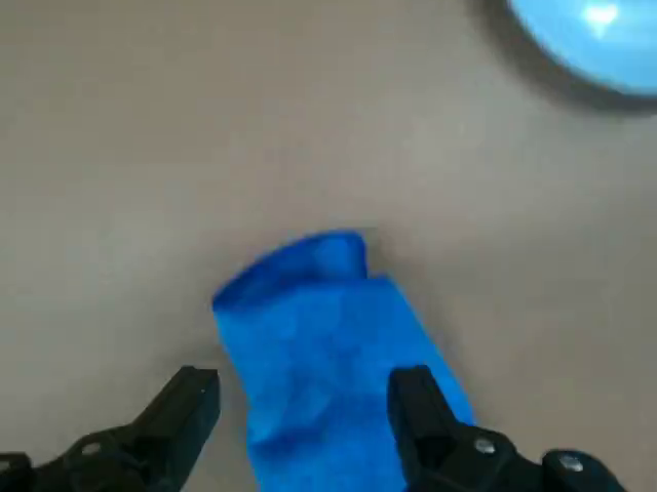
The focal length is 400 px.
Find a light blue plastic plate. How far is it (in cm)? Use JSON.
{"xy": [606, 40], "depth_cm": 21.7}
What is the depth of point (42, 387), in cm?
26.5
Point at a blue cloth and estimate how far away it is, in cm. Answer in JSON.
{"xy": [315, 333], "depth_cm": 21.4}
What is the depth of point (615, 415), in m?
0.248
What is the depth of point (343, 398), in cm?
21.9
